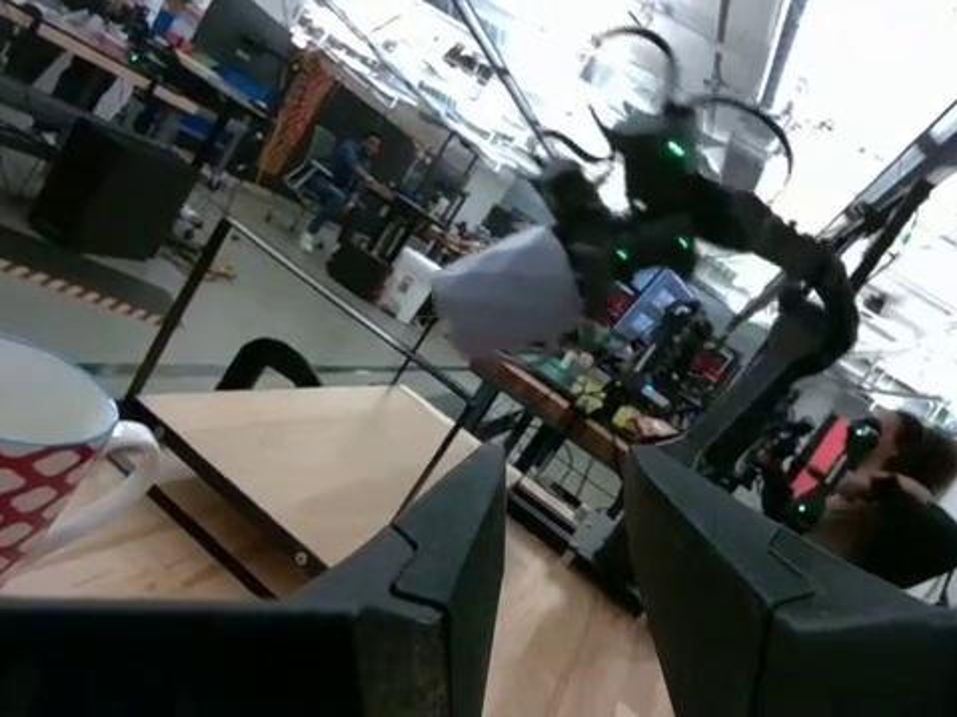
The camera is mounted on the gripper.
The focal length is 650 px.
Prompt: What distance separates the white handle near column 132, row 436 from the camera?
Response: 0.294 m

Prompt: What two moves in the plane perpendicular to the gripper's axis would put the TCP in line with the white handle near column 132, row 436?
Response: Left: 0.186 m / down: 0.076 m

